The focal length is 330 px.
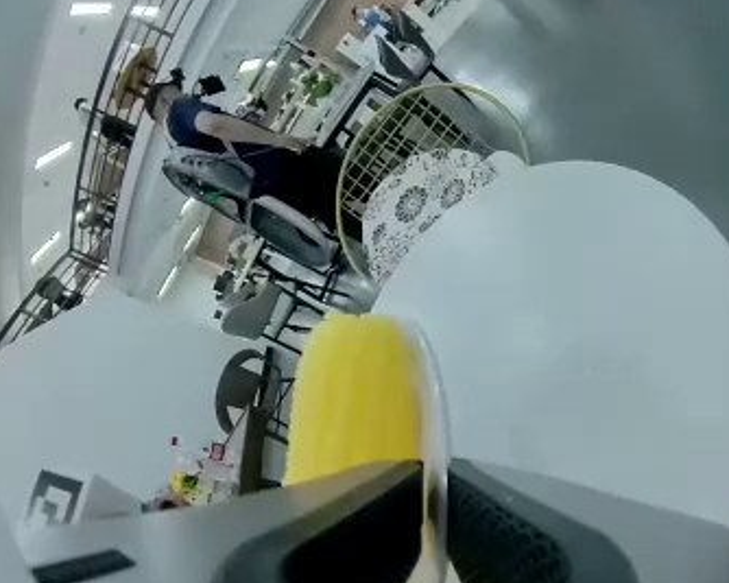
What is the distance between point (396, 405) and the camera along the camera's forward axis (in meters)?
0.12

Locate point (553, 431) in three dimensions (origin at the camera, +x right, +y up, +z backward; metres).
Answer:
(0.134, -0.104, -0.202)

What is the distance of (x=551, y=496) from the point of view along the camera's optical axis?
0.07 metres

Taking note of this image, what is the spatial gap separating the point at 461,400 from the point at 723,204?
3.081 feet

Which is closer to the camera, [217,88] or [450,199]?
[450,199]

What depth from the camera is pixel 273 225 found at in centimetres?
150.6

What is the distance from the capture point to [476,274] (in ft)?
1.16

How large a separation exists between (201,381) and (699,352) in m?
3.62

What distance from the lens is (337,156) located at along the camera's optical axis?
151.8 centimetres

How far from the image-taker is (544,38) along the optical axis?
5.789 feet

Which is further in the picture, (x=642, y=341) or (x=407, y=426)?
(x=642, y=341)

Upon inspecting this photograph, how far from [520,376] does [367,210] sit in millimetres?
734

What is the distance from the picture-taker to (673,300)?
0.506 feet

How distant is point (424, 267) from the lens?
0.45 m

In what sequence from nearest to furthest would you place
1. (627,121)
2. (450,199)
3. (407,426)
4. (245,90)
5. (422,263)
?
(407,426) → (422,263) → (450,199) → (627,121) → (245,90)

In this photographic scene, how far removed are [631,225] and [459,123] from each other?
2.22 meters

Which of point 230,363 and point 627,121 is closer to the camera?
point 627,121

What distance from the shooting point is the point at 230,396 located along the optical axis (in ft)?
7.11

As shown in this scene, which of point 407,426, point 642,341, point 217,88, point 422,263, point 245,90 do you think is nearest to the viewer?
point 407,426

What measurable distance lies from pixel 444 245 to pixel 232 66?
18.414 ft

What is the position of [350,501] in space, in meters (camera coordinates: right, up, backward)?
(-0.005, -0.051, -0.074)

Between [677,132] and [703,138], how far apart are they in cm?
10.9

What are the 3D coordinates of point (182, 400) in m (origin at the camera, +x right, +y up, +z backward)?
(-1.727, -0.984, -2.922)
